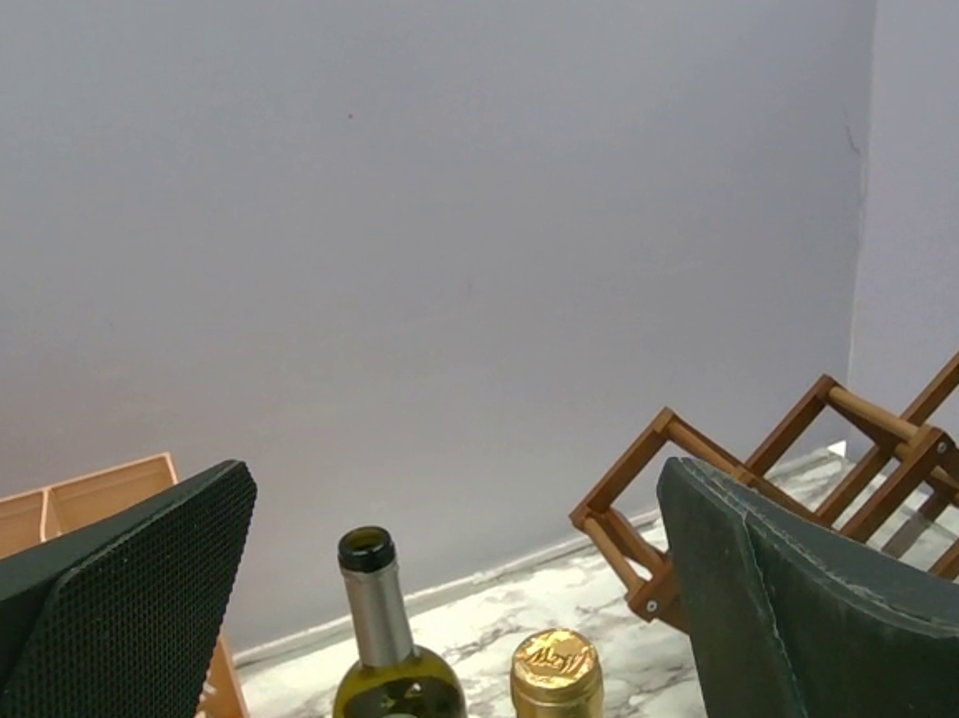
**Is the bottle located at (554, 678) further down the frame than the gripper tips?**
Yes.

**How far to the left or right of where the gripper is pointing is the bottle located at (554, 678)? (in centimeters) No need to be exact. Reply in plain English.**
For the fingers to line up with the bottle located at (554, 678), the hand should shift 3 centimeters to the right.

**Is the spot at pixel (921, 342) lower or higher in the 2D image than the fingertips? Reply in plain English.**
In the 2D image, the spot at pixel (921, 342) appears higher than the fingertips.

